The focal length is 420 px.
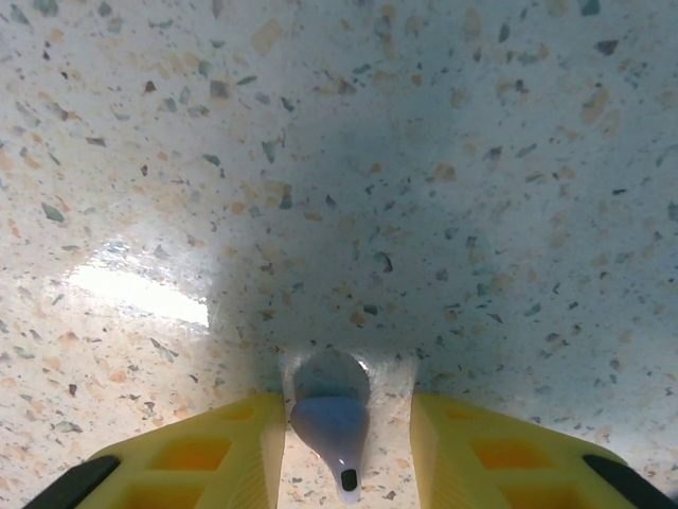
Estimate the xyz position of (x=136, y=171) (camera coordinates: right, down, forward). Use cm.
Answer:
(-3.7, -1.6, 7.4)

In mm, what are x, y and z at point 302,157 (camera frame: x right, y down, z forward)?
(-7, -18, 72)

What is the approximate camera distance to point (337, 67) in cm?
6.7

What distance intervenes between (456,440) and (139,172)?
0.072m

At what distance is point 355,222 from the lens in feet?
0.251

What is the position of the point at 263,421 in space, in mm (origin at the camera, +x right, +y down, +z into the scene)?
(-14, 30, 76)

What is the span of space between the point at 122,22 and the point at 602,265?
93mm

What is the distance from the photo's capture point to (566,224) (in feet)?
0.246

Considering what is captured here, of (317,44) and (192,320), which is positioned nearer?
(317,44)

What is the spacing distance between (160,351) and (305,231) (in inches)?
1.67

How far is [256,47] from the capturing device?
0.066m

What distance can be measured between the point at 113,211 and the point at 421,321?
6.3 centimetres

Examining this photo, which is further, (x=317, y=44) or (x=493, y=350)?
(x=493, y=350)

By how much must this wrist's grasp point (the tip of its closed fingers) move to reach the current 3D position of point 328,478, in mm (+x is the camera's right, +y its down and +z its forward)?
(-4, 20, 9)

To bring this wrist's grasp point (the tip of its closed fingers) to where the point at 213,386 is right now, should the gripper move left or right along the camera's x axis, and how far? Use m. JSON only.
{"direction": "left", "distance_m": 0.030}

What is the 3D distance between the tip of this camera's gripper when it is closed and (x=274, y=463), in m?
0.019

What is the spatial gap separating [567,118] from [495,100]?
1.3cm

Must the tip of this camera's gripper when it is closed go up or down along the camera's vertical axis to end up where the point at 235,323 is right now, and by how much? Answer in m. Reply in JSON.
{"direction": "up", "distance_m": 0.021}

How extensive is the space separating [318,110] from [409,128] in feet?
0.051

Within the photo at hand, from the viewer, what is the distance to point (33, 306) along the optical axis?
8.6 centimetres

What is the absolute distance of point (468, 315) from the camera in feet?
0.272

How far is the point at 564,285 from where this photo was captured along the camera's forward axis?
0.080m

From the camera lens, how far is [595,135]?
0.069 m

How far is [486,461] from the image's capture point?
72 millimetres
